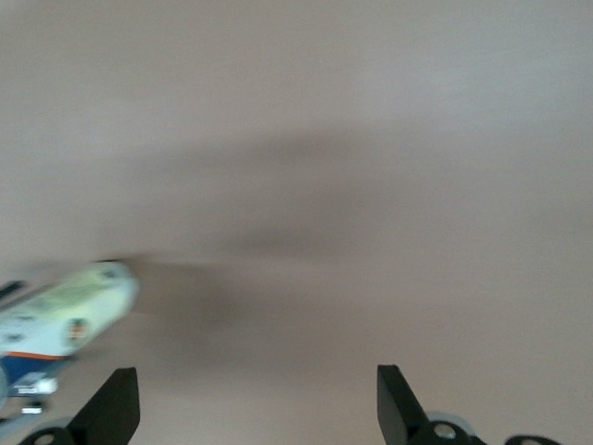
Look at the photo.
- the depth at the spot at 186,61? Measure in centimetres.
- around 43.3 centimetres
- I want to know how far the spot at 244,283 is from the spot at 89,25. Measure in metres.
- around 0.341 metres
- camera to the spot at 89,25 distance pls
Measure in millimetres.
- around 445 millimetres
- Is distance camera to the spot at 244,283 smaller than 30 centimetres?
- no
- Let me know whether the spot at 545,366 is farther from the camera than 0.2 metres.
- yes
